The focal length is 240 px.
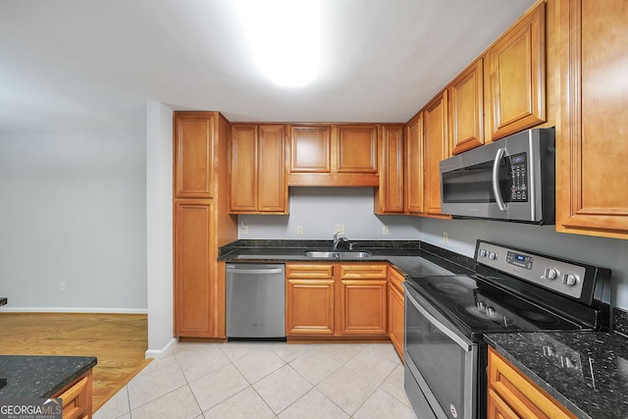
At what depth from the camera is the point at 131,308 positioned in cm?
314

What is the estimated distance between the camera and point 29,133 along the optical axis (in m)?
3.11

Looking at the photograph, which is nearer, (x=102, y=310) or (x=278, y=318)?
(x=278, y=318)

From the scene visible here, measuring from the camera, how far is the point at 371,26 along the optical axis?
1.22 metres

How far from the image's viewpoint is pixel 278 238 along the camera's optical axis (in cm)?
298

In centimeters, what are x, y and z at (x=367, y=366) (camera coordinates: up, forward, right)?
(-137, 206, 47)

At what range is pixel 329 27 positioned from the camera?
123cm

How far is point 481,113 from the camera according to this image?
1424 mm

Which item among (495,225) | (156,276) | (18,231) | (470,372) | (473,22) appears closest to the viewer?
(470,372)

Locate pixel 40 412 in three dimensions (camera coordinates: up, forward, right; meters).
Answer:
(-0.57, 0.67, -0.77)

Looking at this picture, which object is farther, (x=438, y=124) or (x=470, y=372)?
(x=438, y=124)

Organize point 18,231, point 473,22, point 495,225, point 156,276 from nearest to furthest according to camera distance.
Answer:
point 473,22
point 495,225
point 156,276
point 18,231

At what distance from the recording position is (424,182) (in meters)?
2.17

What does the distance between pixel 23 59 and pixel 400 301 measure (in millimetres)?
3240

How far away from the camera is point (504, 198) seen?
113 cm

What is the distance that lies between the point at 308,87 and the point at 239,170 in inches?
48.7

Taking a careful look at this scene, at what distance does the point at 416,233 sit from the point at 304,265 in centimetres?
153

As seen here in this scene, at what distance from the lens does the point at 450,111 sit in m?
1.76

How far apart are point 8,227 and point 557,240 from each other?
565 cm

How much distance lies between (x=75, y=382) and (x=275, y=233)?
224cm

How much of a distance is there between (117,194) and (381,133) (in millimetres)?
3449

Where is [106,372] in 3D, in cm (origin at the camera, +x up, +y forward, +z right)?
(-139, 202, -178)

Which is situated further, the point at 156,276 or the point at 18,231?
the point at 18,231
